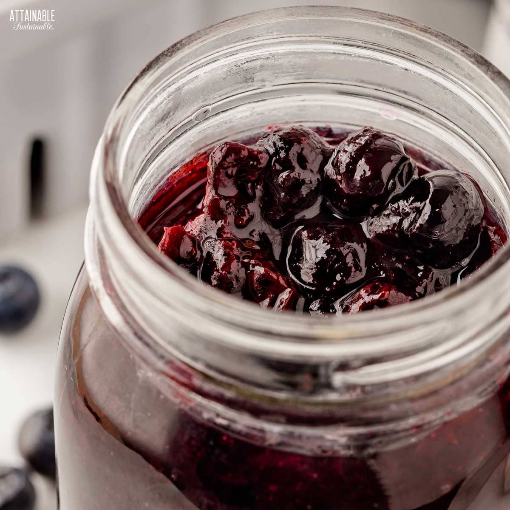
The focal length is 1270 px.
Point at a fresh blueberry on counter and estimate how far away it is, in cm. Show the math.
Location: (38, 442)
Edges: (35, 412), (42, 474)
Apparent size = √((42 - 35)² + (474 - 412)²) = 62 px
Physical size ≈ 1.3 cm
Distance from the camera = focal length · physical size / apparent size = 1270 · 1.3 / 62 = 26.6 cm
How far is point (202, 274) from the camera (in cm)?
15.6
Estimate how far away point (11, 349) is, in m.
0.29
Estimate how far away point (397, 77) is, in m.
0.17
